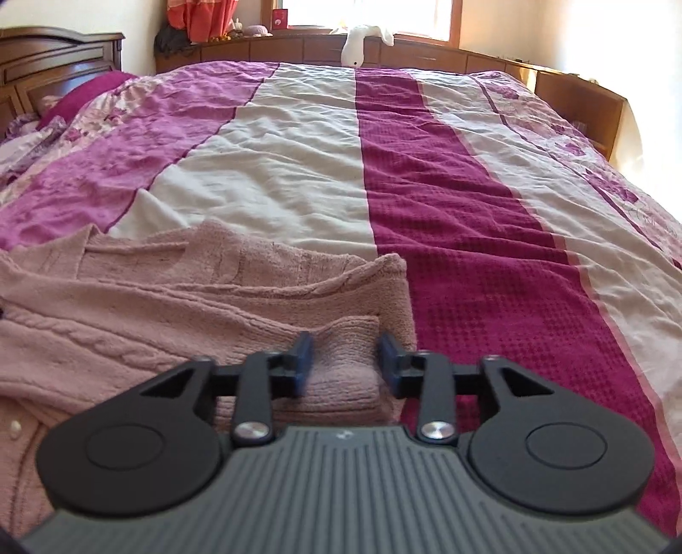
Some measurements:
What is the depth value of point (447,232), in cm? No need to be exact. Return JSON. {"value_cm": 27}
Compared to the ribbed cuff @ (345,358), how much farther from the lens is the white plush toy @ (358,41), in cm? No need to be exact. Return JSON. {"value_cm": 155}
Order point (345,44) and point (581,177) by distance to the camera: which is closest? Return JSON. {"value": "point (581,177)"}
